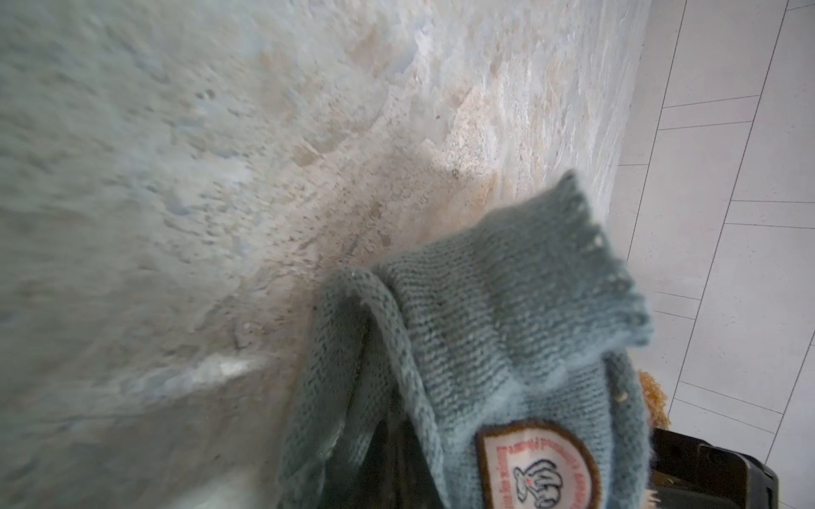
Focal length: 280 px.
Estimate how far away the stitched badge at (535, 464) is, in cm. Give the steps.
Actual size ≈ 3.5 cm
Endpoints: (479, 464), (596, 464)
Apparent size = 596 − 479 = 117 px
Depth = focal length × actual size ÷ apparent size = 280 × 3.5 ÷ 117 = 8.4 cm
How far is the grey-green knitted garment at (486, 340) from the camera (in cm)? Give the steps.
Actual size ≈ 9.8 cm
Endpoints: (313, 340), (647, 341)
Apparent size = √((647 − 313)² + (341 − 340)²) = 334 px
Depth = focal length × actual size ÷ apparent size = 280 × 9.8 ÷ 334 = 8.2 cm
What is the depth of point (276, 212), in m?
0.09
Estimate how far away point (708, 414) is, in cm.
55.8
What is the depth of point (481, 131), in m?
0.16
